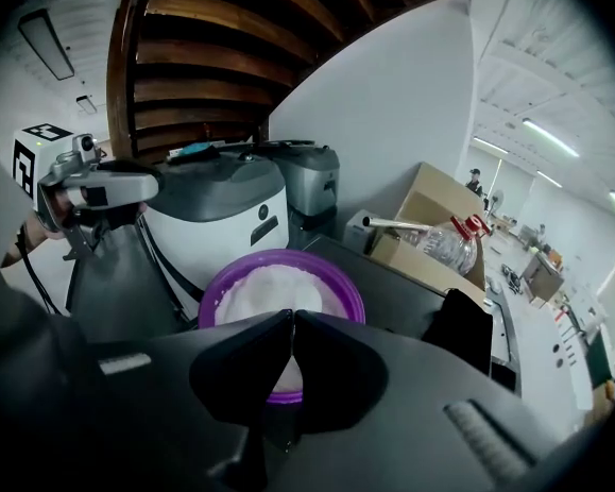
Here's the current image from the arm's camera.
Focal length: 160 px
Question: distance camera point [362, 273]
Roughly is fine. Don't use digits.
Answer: forty-three centimetres

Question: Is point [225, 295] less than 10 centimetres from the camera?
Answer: no

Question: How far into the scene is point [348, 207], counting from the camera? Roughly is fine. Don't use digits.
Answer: one hundred forty-one centimetres

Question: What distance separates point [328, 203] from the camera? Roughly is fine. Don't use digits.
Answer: one hundred twelve centimetres

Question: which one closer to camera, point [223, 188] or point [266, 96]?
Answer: point [223, 188]

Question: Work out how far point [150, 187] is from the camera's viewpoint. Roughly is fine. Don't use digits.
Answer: thirty-one centimetres

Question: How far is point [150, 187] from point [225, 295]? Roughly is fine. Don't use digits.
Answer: forty-two centimetres

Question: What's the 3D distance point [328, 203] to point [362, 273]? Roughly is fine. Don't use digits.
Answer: seventy-nine centimetres

